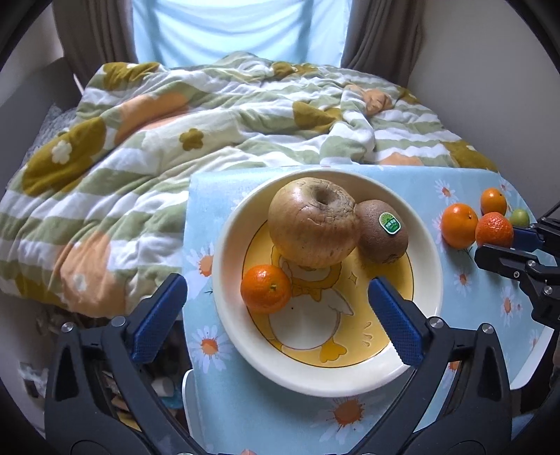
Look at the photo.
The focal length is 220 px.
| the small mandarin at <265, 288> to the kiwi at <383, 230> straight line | 10.6 cm |
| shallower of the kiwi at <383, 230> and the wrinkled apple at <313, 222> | the wrinkled apple |
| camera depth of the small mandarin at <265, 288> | 13.9 cm |
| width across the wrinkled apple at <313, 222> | 6.6 cm |
